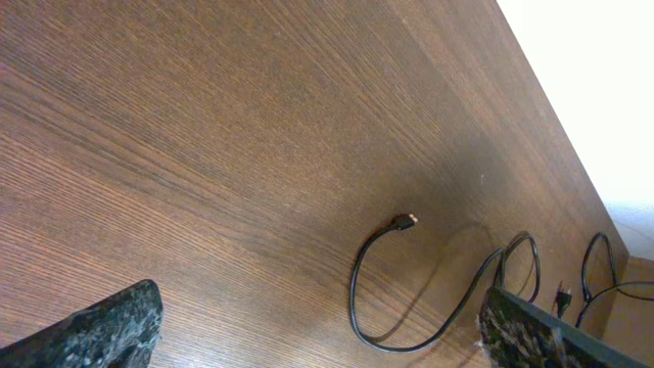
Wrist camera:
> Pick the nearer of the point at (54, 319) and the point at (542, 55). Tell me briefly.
That would be the point at (54, 319).
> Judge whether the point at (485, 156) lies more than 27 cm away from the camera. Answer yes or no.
yes
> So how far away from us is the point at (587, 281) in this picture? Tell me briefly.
Close to 71.4 cm.
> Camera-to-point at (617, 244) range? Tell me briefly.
79.4 cm.
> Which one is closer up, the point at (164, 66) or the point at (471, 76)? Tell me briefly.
That's the point at (164, 66).
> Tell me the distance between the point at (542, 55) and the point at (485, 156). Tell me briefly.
Estimated: 17.1 cm.
